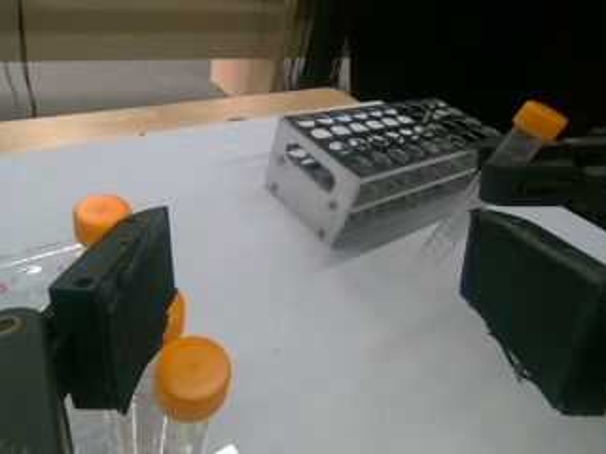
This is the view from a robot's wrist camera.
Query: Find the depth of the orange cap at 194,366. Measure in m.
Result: 0.112 m
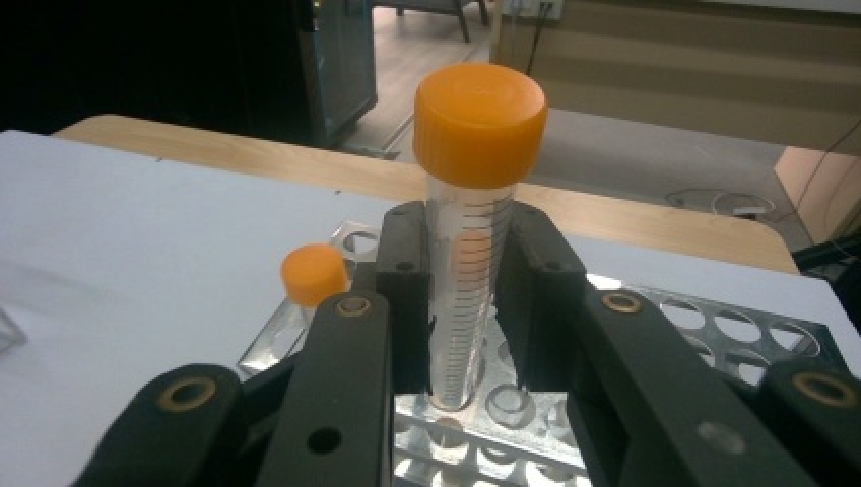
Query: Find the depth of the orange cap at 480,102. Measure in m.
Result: 0.060 m
